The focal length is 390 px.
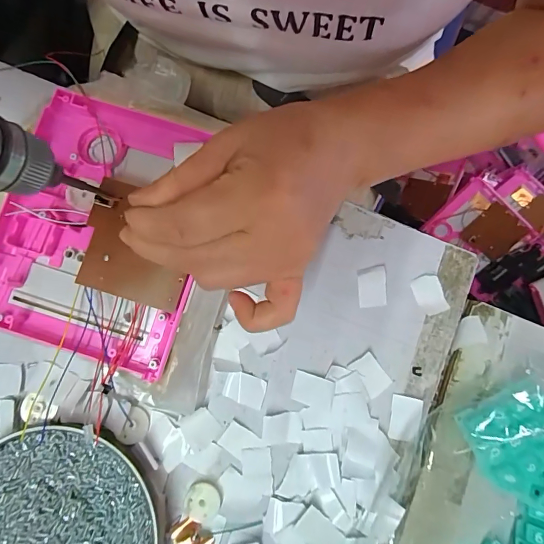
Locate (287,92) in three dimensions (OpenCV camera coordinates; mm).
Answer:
(12, -150, 312)

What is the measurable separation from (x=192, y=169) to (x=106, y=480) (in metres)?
0.21

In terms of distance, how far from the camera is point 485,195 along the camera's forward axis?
615mm

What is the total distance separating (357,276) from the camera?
11.55 inches

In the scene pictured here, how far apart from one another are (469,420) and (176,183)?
0.773ft

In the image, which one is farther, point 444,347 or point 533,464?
point 444,347

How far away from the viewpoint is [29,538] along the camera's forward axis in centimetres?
24.5

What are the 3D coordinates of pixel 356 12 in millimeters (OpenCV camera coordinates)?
(44, -137, 196)

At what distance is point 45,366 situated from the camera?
0.27 meters

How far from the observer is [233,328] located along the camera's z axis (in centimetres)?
28.1

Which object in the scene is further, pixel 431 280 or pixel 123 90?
pixel 431 280

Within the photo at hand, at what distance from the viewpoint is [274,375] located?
0.28 metres

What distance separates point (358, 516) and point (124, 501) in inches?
6.03

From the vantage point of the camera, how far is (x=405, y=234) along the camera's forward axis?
30.3 cm

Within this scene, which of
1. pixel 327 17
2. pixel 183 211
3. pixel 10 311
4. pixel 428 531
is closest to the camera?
pixel 183 211

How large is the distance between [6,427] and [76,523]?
7.9 cm

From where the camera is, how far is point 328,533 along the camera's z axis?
269mm

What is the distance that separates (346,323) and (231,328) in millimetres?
84

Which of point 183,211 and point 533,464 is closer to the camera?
point 183,211

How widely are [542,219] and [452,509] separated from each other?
1.724 feet

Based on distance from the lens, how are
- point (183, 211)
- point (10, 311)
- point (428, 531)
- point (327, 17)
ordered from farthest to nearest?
point (428, 531), point (10, 311), point (327, 17), point (183, 211)

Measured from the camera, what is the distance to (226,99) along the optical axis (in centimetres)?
33.1

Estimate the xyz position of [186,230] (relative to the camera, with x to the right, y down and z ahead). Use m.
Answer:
(-0.037, -0.018, 0.162)
